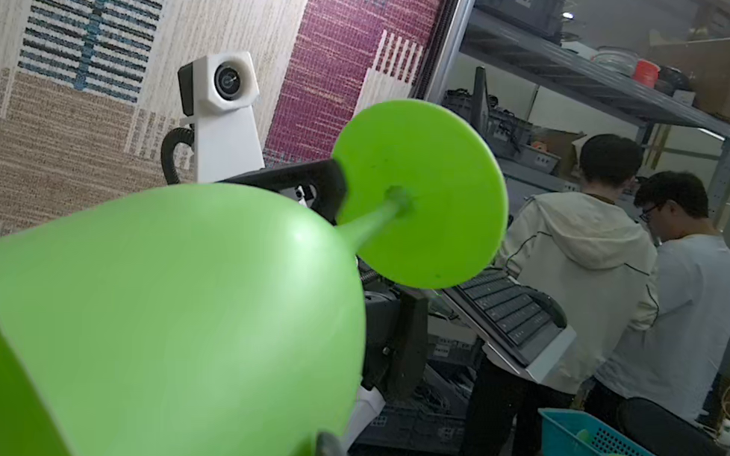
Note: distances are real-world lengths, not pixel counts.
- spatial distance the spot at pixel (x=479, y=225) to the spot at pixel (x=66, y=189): 61.1 cm
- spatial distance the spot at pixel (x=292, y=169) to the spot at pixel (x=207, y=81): 8.3 cm
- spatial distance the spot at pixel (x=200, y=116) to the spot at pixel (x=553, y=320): 92.4 cm
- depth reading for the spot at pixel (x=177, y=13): 62.4 cm
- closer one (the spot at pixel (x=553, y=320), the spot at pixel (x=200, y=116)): the spot at pixel (x=200, y=116)
